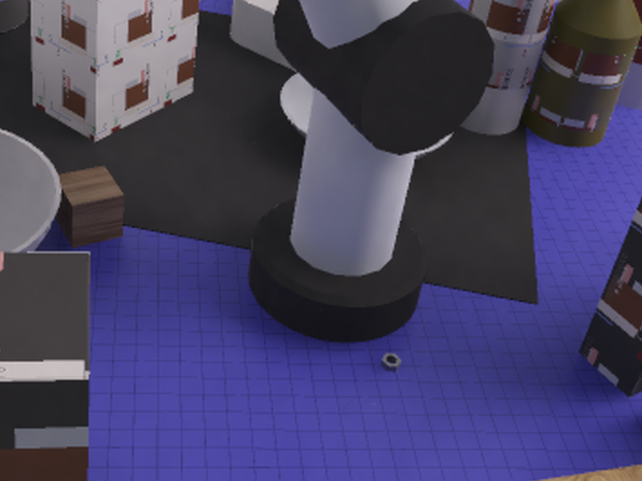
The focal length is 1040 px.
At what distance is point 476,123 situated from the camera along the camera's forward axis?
0.797 meters

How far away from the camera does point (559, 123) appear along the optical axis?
794mm

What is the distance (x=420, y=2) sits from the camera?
19.22 inches

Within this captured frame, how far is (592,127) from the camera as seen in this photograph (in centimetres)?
79.5

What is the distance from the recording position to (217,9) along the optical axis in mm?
904

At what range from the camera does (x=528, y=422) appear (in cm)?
57.2

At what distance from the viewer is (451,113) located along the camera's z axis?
527 millimetres

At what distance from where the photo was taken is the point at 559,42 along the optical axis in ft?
2.511

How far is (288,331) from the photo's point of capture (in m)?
0.600
